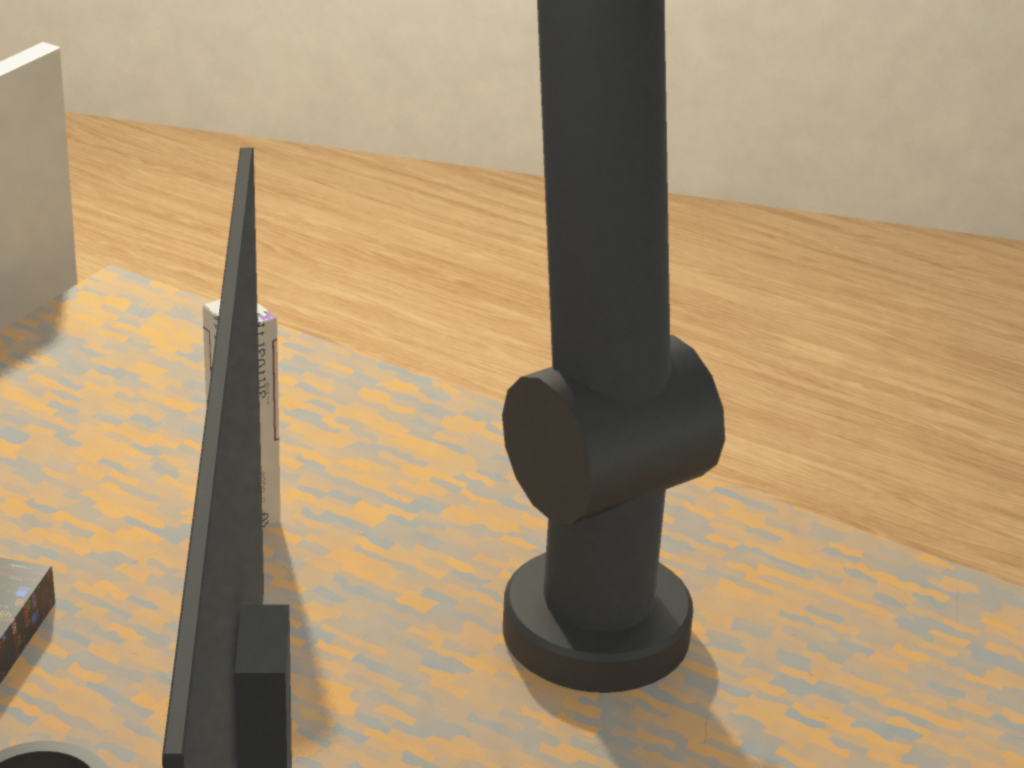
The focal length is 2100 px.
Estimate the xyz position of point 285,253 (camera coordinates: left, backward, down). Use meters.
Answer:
(0.378, -3.498, -0.218)

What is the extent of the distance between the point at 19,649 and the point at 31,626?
22mm

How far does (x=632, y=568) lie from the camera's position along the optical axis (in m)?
1.448

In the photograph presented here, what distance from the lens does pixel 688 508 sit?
1.664m

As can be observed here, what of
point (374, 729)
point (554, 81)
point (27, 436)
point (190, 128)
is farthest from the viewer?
point (190, 128)

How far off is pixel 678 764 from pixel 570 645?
0.371 feet

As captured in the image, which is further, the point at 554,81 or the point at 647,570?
the point at 647,570

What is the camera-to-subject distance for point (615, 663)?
4.757 feet

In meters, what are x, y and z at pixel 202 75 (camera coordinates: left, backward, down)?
(0.566, -3.833, -0.564)

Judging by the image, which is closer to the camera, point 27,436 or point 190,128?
point 27,436

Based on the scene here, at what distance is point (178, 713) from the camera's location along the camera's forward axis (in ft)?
2.566

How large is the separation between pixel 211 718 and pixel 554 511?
0.538 metres

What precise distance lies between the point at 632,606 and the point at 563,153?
339mm

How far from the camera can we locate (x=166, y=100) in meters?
3.875

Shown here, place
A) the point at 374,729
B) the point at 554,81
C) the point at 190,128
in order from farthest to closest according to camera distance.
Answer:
the point at 190,128
the point at 374,729
the point at 554,81

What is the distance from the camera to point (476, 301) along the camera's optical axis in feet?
11.114

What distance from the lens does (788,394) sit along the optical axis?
3186mm

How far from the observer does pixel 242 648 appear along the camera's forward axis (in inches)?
41.48

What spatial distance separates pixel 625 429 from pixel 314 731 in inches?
11.68

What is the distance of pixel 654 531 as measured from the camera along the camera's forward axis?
1446mm

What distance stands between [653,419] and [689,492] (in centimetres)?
31.1

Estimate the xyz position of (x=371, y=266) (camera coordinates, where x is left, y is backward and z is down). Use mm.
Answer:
(233, -3472, -195)
